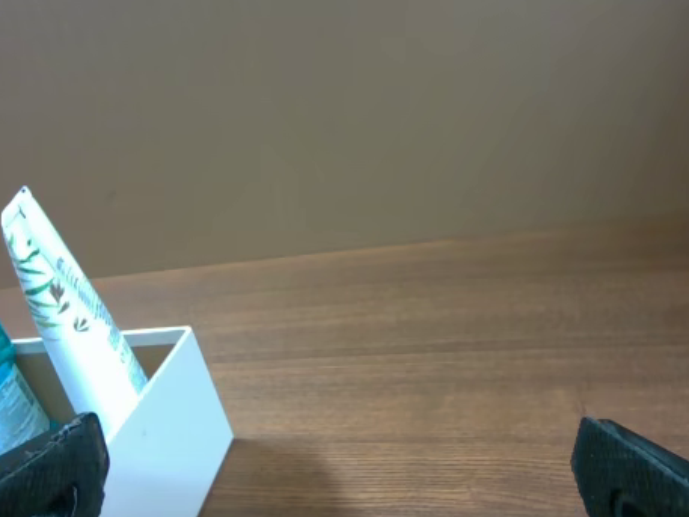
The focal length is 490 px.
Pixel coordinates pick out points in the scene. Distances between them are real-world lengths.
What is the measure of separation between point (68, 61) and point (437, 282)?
50.6 cm

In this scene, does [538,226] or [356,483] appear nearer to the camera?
[356,483]

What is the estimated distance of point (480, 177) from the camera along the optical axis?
57.3 centimetres

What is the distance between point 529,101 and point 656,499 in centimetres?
52.4

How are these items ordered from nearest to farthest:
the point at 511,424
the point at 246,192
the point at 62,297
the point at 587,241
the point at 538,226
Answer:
1. the point at 62,297
2. the point at 511,424
3. the point at 587,241
4. the point at 538,226
5. the point at 246,192

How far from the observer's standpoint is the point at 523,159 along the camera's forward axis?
1.825ft

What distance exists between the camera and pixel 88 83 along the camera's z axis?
59.4cm

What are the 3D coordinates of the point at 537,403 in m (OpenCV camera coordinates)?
(0.138, 0.103, 0.345)

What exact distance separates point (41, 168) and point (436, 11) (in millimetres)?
543

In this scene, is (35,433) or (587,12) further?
(587,12)

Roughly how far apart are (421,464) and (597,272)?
288 mm

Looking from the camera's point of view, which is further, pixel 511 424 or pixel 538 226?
pixel 538 226

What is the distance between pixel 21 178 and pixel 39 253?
1.705 ft

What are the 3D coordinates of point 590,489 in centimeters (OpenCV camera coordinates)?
(4.6, 4.3, 9.0)

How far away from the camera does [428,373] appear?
39.8 centimetres

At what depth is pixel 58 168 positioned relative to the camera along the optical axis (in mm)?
655

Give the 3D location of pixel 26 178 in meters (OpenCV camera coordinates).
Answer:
(-0.434, -0.109, 0.671)

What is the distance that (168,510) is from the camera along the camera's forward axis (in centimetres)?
28.0

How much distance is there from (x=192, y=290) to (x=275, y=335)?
0.19 metres

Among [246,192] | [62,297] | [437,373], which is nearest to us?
[62,297]

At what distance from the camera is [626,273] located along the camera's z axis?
46.9 centimetres

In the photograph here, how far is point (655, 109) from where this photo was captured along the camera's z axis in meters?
0.51

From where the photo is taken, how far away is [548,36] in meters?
0.49
